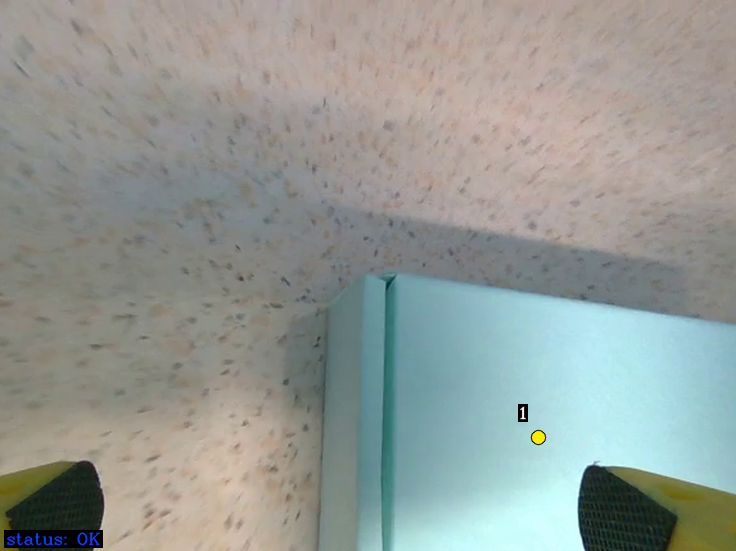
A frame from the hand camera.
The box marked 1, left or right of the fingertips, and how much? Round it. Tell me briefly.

2 in right.

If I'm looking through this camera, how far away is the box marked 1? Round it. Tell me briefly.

Maybe 5 in.

